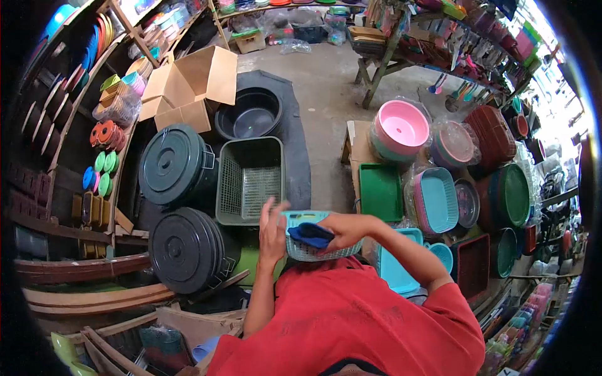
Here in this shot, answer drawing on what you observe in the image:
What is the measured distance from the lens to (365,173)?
3.979 ft

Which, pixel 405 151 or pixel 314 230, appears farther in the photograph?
pixel 405 151

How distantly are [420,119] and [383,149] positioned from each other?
0.281 meters

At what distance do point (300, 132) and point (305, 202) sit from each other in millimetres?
664

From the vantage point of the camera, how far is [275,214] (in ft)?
1.591

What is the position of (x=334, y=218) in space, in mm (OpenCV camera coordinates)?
(74, 76, 401)

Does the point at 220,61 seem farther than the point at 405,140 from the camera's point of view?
Yes

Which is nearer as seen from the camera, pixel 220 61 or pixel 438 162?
pixel 438 162

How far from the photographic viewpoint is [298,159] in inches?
66.17

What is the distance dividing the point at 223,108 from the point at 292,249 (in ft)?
4.390

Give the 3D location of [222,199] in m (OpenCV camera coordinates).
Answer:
(-0.508, 0.112, 1.204)

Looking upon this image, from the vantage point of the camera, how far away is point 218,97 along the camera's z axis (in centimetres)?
127.4

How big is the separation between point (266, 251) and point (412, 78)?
3028 mm

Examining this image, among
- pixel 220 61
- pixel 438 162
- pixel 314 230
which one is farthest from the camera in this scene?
pixel 220 61

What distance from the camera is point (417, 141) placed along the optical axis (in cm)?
90.0

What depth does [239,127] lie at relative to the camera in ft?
5.094

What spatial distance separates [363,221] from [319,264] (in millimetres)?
226

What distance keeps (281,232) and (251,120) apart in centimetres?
137.3

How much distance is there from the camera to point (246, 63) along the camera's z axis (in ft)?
6.849

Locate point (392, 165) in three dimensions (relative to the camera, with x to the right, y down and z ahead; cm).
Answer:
(56.2, -10.6, 107.6)

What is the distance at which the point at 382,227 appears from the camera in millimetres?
367

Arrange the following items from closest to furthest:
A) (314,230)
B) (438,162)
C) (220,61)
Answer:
(314,230) → (438,162) → (220,61)

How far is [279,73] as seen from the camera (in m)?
1.960
